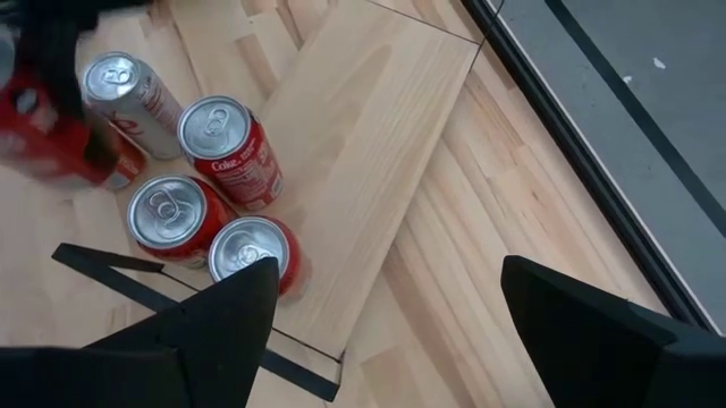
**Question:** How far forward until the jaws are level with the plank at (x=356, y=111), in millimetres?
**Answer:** About 343 millimeters.

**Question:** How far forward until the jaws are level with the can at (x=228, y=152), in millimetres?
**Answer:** About 176 millimeters.

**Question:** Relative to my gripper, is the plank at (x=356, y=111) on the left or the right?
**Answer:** Left.

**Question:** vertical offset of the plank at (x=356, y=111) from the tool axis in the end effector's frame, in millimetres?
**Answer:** Up 8 millimeters.

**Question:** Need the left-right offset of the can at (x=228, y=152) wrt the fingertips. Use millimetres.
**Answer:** Left 110 millimeters.

